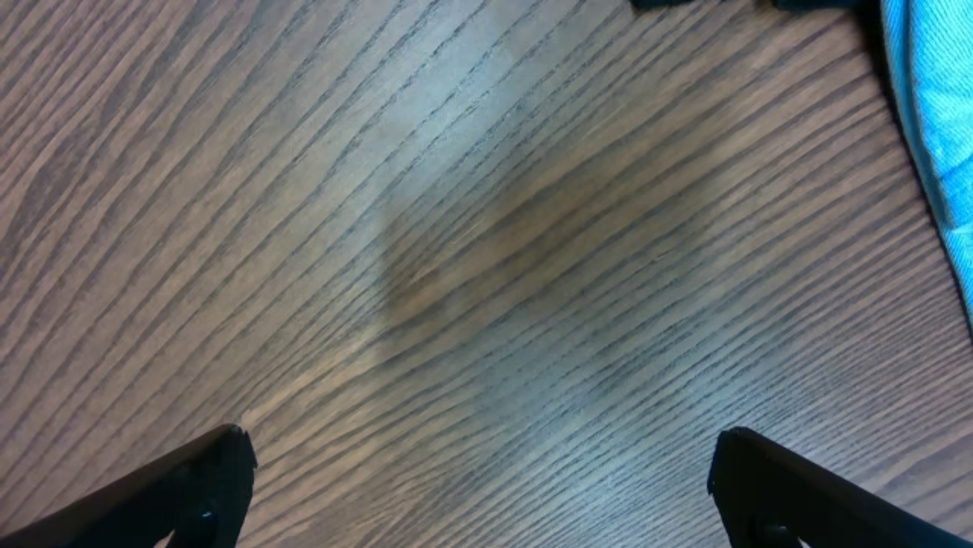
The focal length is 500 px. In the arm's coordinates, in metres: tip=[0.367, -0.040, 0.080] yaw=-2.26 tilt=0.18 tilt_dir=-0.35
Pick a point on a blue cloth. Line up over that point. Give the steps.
Blue cloth: pixel (931, 101)
Where the gripper would land: (498, 305)
Gap right in the picture ≈ 0.123 m
Gap up in the picture ≈ 0.071 m
Picture right, in the arm's axes = (cos(yaw), sin(yaw)) = (cos(-2.26), sin(-2.26)) = (-0.636, -0.772)
Picture up, in the arm's axes = (-sin(yaw), cos(yaw)) = (0.772, -0.636)
Move = gap right × picture right + gap up × picture up = 0.123 × (-0.636, -0.772) + 0.071 × (0.772, -0.636) = (-0.023, -0.140) m
Target = tip + move = (0.367, -0.040) + (-0.023, -0.140) = (0.344, -0.180) m
Length of the move = √((-0.023)² + (-0.140)²) = 0.142 m
Lined up to begin with (within 0.02 m)? 0.142 ≥ 0.02, so no
